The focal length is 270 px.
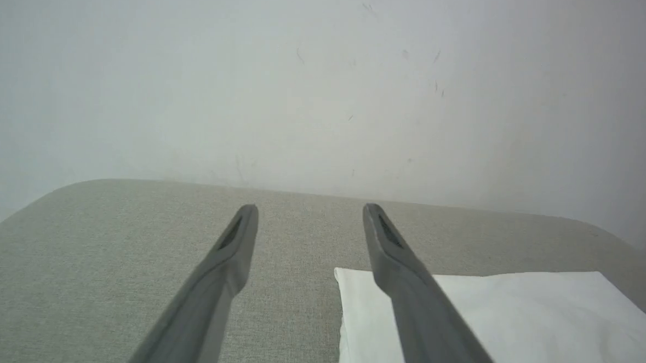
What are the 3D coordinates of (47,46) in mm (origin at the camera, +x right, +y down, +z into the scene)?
(-524, -257, 468)

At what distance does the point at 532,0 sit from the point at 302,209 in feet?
1.854

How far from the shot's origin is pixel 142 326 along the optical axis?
0.229m

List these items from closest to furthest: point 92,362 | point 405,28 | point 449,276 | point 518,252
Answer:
point 92,362 → point 449,276 → point 518,252 → point 405,28

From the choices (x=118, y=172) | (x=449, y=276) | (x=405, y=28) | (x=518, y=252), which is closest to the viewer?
(x=449, y=276)

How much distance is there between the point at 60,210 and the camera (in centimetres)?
35.8

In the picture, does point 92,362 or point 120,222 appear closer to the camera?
point 92,362

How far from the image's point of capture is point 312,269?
30.8cm

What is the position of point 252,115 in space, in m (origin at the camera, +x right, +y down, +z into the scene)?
(-0.146, -0.137, 0.556)

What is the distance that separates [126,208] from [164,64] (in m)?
0.291

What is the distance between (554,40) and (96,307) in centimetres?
81.3

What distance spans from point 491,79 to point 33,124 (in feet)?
3.185

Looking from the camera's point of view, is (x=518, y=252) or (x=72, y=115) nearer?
(x=518, y=252)

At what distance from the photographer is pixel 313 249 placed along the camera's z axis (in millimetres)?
341

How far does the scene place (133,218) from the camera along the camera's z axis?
357mm

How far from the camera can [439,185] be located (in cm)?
65.8

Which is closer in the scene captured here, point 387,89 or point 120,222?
point 120,222

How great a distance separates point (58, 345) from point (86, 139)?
1.711 ft

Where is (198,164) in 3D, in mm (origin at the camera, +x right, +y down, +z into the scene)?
(-285, -39, 609)

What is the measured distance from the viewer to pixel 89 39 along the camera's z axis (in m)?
0.468

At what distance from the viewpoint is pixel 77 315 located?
0.228 metres

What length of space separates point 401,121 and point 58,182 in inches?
31.89

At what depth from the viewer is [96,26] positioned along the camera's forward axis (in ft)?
1.500
